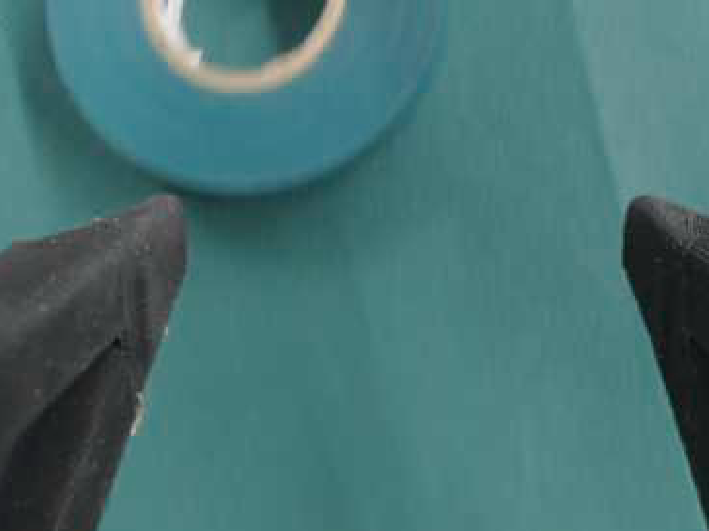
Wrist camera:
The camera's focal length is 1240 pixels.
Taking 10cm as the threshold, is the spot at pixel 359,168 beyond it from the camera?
yes
